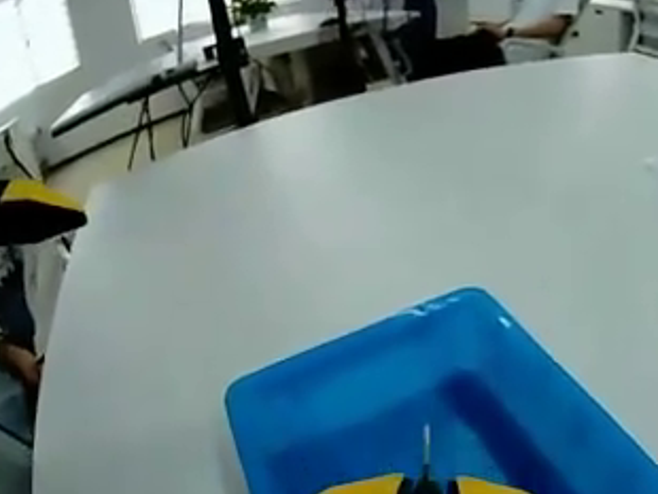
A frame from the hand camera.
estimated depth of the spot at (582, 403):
0.13m
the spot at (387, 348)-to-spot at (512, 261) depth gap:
0.09m
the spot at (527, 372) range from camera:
0.16m
